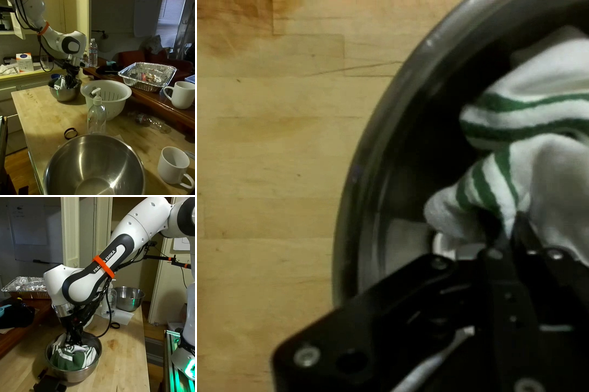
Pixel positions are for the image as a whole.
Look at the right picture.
> Can you tell me whether point (217, 151) or the towel seen at (582, 190) is closer to the camera?
[1] the towel seen at (582, 190) [2] point (217, 151)
[1]
> Quick sanity check: point (241, 163) more than 56 cm out from the camera?
[1] Yes [2] No
[2]
> How far does the camera sit from point (246, 109)?
[1] 65.4 cm [2] 39.6 cm [3] 24.0 cm
[3]
> Figure out whether point (555, 276) or point (542, 93) is nearer the camera.
[1] point (555, 276) [2] point (542, 93)
[1]
> Pick the nearer of point (334, 124) and point (540, 355).
[1] point (540, 355) [2] point (334, 124)
[1]
> Length of the straight line joining point (217, 151) and the towel seen at (582, 190)?
[1] 12.7 cm [2] 5.1 cm [3] 20.0 cm [4] 8.0 cm
[3]
